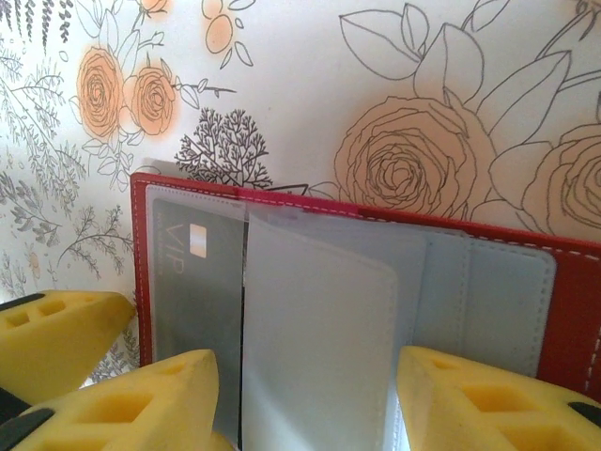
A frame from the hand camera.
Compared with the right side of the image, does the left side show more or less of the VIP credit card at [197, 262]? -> more
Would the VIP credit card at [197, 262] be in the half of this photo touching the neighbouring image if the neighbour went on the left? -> yes
